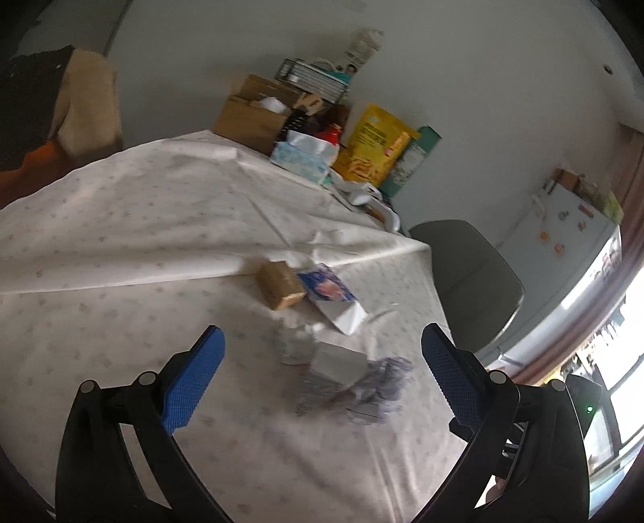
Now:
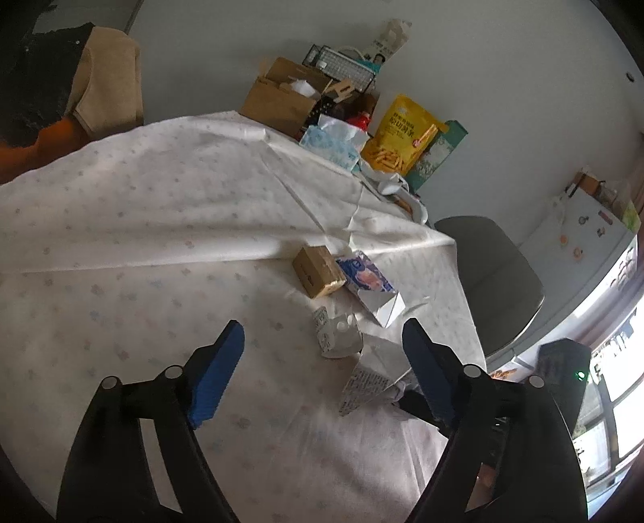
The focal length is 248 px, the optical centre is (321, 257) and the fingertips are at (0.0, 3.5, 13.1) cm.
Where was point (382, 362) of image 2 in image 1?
[335, 368]
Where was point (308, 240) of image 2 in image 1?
[270, 256]
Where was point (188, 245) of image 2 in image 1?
[159, 266]
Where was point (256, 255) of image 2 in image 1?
[221, 272]
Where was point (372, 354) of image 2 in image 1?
[325, 360]
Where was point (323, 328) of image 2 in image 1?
[282, 337]
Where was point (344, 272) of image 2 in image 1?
[305, 284]
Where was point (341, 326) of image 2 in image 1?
[301, 335]
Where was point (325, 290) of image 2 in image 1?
[285, 302]
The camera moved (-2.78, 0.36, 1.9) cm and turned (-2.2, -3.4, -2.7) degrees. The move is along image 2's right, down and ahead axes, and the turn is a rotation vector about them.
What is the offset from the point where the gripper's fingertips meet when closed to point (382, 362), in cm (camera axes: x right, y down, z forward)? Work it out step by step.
Match in image 1: (335, 368)
Lens distortion: too large to triangulate
Depth ≈ 17.9 cm
Right of the camera ≈ 4.8 cm
Down from the camera ≈ 8.2 cm
Offset = (right, down, depth) - fingertips = (4.8, 8.2, 17.9) - (0.0, 3.5, 13.1) = (4.8, 4.7, 4.8) cm
Is that point where the fingertips would close? no
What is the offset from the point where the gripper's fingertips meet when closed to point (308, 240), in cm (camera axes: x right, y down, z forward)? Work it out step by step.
Match in image 1: (270, 256)
Lens distortion: small
Corrected for the turn = (270, 256) rotated by (2.2, 3.4, 2.7) degrees = (285, 244)
Disparity in x = 285 - 308 = -23 px
Pixels from centre = 285 - 321 = -36 px
Depth = (focal length × move right - pixels from centre × move ahead) / disparity = (248 × (-2.78) - (-36) × 1.9) / (-23) = (-689.44 - (-68.4)) / (-23) = -621.04 / (-23) = 27.0 cm
Right of the camera = (x - centre x) × depth / focal length = (308 - 321) × 27.0 / 248 = -1.4 cm
Down from the camera = (y - centre y) × depth / focal length = (240 - 257) × 27.0 / 248 = -1.9 cm
Offset = (right, down, depth) - fingertips = (-1.4, -1.9, 27.0) - (0.0, 3.5, 13.1) = (-1.4, -5.4, 13.9) cm
Is that point where the fingertips would close? no
